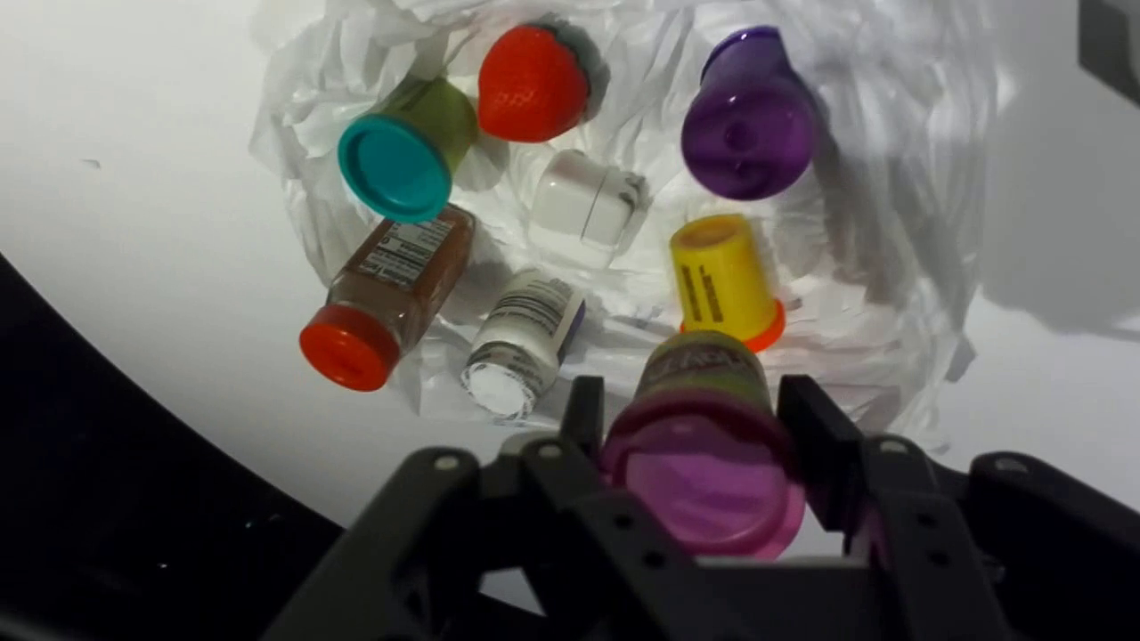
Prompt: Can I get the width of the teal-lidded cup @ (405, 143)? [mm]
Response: 43 millimetres

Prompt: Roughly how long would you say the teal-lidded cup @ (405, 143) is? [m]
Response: 0.07 metres

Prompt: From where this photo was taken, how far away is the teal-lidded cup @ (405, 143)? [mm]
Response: 276 millimetres

